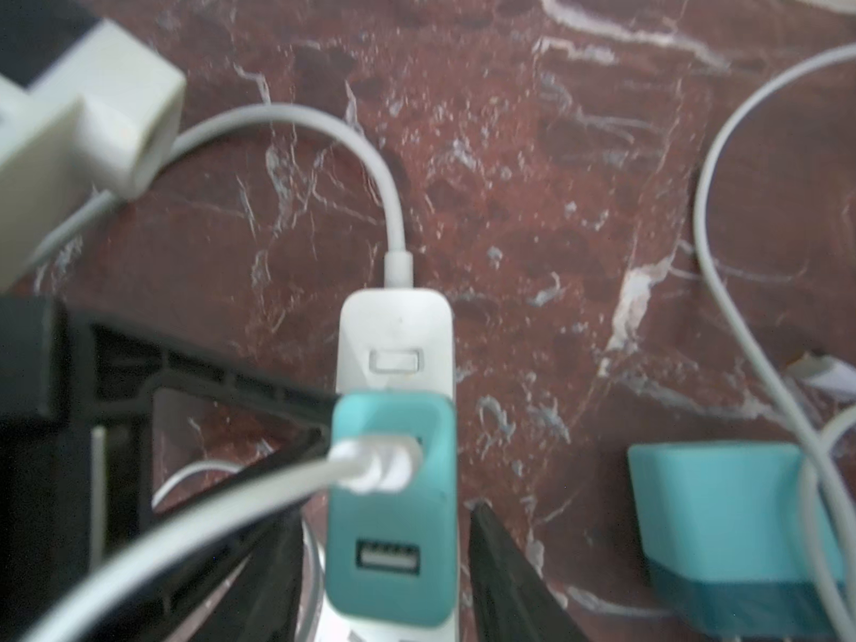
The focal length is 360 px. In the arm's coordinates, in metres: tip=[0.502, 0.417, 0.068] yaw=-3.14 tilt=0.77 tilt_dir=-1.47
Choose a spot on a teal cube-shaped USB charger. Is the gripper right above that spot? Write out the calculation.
Teal cube-shaped USB charger: at (412, 500)
Where the gripper would land: (385, 521)
Error right in the picture ≈ 0.007 m
Error up in the picture ≈ 0.007 m
Picture right, in the arm's axes = (cos(yaw), sin(yaw)) = (cos(-3.14), sin(-3.14)) = (-1.000, -0.002)
Picture up, in the arm's axes = (-sin(yaw), cos(yaw)) = (0.002, -1.000)
Move = error right * picture right + error up * picture up = 0.007 * (-1.000, -0.002) + 0.007 * (0.002, -1.000) = (-0.007, -0.007) m
Goal = tip + move = (0.502, 0.417) + (-0.007, -0.007) = (0.495, 0.410) m
Length of the move = sqrt((-0.007)^2 + (-0.007)^2) = 0.010 m
Lined up (within 0.02 m)? 0.010 < 0.02, so yes
